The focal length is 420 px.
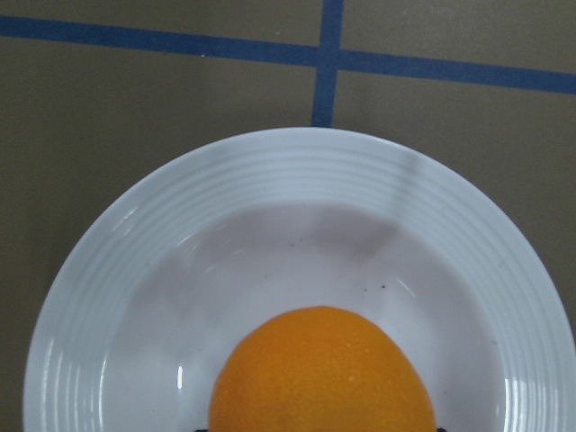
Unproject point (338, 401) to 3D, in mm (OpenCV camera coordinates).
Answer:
(16, 59, 133)

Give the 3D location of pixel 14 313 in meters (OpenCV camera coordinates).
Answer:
(-0.131, 0.046, 0.200)

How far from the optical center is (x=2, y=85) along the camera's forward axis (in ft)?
0.662

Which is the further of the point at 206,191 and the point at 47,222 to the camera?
the point at 47,222

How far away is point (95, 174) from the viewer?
200 mm

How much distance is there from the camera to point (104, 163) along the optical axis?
0.656 ft

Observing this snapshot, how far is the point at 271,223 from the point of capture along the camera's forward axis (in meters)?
0.172

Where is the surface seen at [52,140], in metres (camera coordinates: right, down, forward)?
(-0.113, -0.037, 0.201)

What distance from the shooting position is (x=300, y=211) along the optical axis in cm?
17.0

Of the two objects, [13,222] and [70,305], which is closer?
[70,305]

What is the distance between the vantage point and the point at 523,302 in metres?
0.165

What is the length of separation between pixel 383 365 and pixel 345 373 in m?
0.016

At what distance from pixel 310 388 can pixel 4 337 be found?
0.515 feet

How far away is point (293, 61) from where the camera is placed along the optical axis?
200mm

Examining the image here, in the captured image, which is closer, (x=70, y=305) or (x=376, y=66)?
(x=70, y=305)

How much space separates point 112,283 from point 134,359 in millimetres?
35

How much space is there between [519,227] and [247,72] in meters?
0.149

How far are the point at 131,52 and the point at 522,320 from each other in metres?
0.210

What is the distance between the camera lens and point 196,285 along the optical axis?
0.182 m

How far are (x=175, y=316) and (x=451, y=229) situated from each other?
0.396 ft

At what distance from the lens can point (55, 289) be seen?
16.3cm
